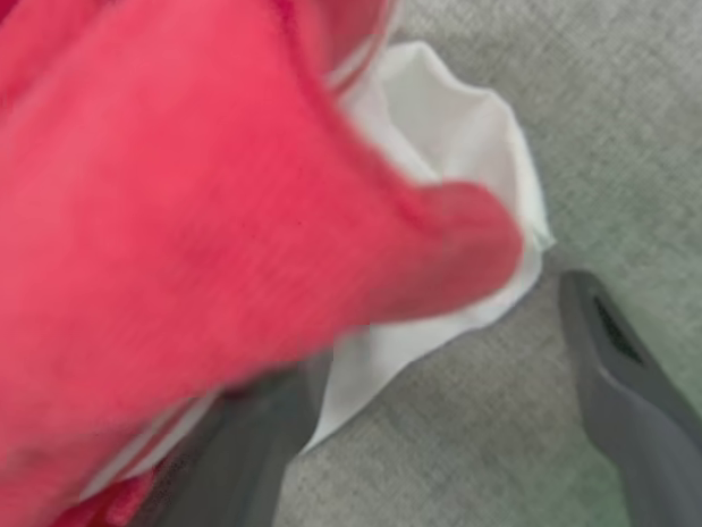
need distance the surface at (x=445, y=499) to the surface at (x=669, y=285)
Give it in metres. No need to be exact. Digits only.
0.05
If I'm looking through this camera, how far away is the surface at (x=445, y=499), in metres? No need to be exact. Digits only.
0.10
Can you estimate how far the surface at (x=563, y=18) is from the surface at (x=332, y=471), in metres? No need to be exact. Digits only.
0.09
